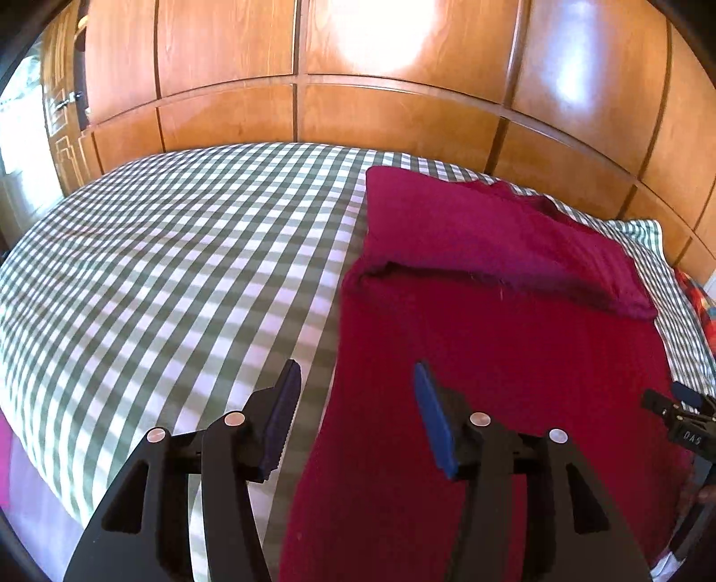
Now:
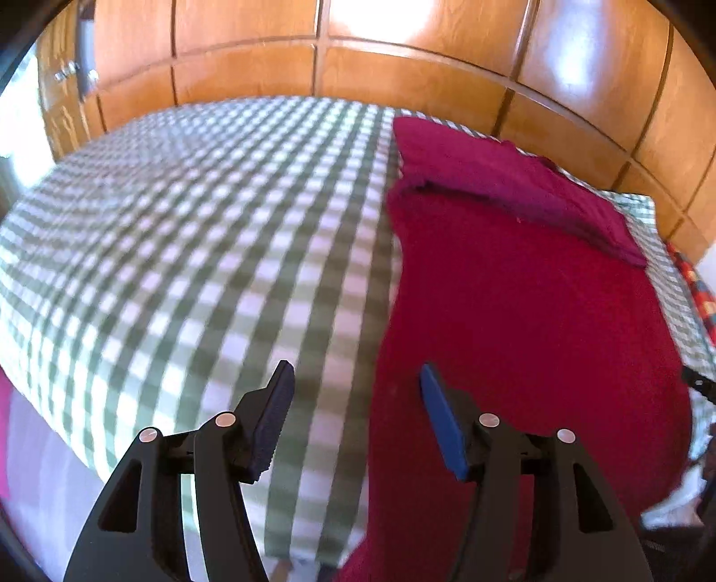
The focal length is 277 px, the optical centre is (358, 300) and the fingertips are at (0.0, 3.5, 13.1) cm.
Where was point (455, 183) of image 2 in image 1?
[424, 261]
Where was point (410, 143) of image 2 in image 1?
[377, 209]
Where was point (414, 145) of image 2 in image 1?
[381, 210]
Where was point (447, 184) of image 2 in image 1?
[414, 264]
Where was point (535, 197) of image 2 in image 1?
[525, 265]
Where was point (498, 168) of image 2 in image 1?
[479, 229]
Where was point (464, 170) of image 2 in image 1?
[437, 242]
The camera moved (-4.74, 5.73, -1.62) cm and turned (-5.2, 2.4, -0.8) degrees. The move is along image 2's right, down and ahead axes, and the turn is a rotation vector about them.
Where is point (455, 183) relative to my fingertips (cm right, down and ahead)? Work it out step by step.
In image 1: (424, 261)
Lens distortion: too large to triangulate
Estimated depth ≈ 23.0 cm
Right of the camera ≈ 9.1 cm
Down from the camera ≈ -10.9 cm
From the fingertips = (right, down, depth) - fingertips = (9.1, -10.9, 23.0) - (0.0, 3.5, 13.1) = (9.1, -14.4, 9.9) cm
Between the fingers? no
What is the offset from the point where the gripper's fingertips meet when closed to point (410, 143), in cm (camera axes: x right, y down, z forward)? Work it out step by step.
In image 1: (377, 209)
Lens distortion: too large to triangulate
Estimated depth ≈ 26.4 cm
Right of the camera ≈ 5.7 cm
Down from the camera ≈ -17.2 cm
From the fingertips = (right, down, depth) - fingertips = (5.7, -17.2, 26.4) - (0.0, 3.5, 13.1) = (5.7, -20.7, 13.3) cm
Between the fingers? no
